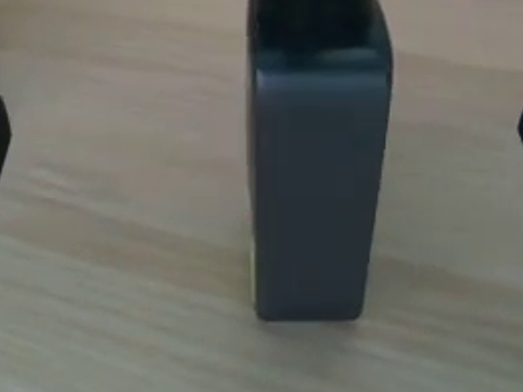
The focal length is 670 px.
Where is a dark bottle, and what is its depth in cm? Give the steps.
Pixel: (320, 59)
Edges: (249, 88), (390, 88)
Size in the image = 390 - 249 = 141 px
Actual size ~ 3.3 cm
Depth = focal length * actual size / size in the image = 670 * 3.3 / 141 = 15.7 cm
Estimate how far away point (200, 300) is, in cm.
24.1
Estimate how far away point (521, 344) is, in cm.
21.9
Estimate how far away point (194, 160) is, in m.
0.30
